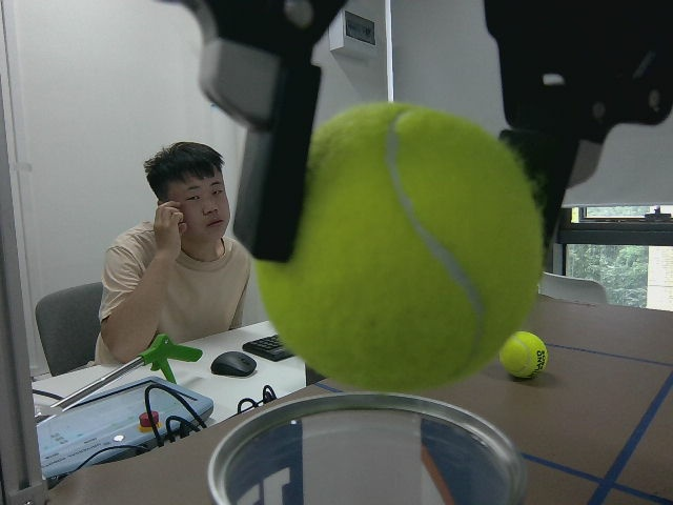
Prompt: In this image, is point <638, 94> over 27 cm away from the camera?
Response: no

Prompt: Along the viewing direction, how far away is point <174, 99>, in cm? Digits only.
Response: 254.3

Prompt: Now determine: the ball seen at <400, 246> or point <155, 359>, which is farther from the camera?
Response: point <155, 359>

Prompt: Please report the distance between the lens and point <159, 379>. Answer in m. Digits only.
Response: 0.970

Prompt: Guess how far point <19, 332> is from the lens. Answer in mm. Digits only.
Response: 424

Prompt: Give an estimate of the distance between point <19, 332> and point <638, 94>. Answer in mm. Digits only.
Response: 475

